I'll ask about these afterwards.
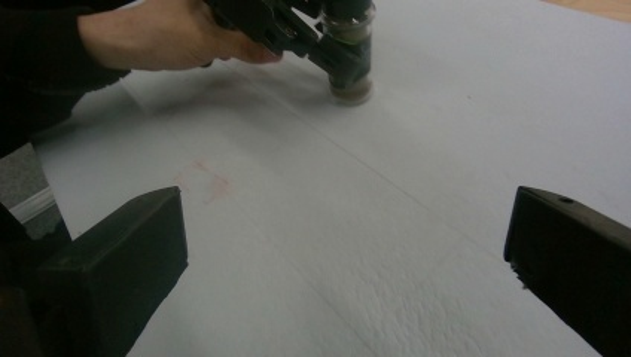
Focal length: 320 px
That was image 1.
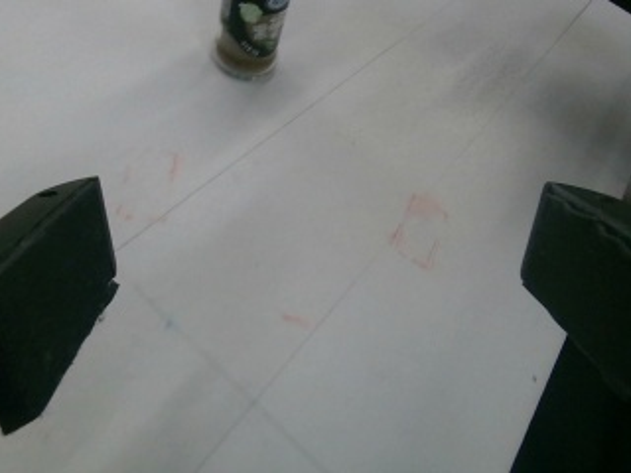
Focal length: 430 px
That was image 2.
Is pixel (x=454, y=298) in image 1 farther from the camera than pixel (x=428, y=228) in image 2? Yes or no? No.
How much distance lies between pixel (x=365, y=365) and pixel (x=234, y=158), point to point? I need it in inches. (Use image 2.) 5.1 inches.
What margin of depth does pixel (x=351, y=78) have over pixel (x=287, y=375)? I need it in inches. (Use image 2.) 4.3 inches.
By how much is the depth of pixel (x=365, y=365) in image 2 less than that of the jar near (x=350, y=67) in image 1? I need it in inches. 1.8 inches.
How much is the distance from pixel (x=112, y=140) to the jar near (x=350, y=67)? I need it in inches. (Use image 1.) 9.1 inches.
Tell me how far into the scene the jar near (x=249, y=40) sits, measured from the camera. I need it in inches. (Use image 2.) 9.5 inches.
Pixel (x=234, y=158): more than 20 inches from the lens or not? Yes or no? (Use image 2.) No.
